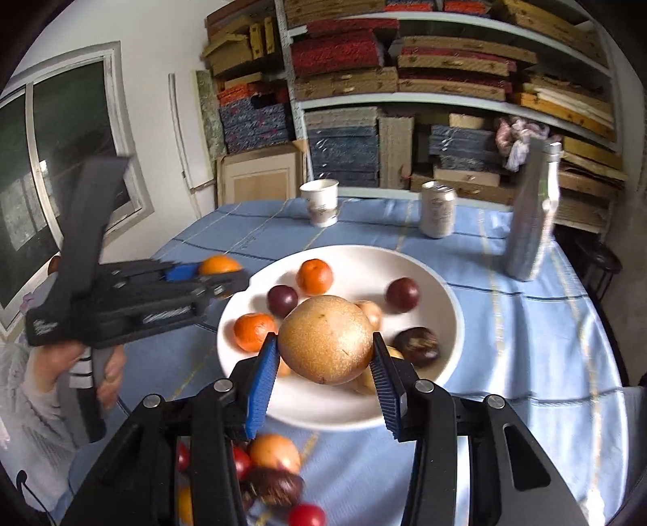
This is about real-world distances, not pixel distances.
distance from pixel x=428, y=308 to pixel x=394, y=69: 116.7 cm
camera-to-pixel x=159, y=93 distance: 90.3 cm
pixel x=428, y=308 distance from viewpoint: 25.9 cm
pixel x=411, y=421 camera distance: 6.4 cm
distance camera to pixel x=394, y=69: 82.9 cm
pixel x=125, y=293 distance from viewpoint: 10.9 cm
pixel x=407, y=445 range from camera: 16.0 cm
sensor-to-pixel x=449, y=124 distance: 92.0 cm
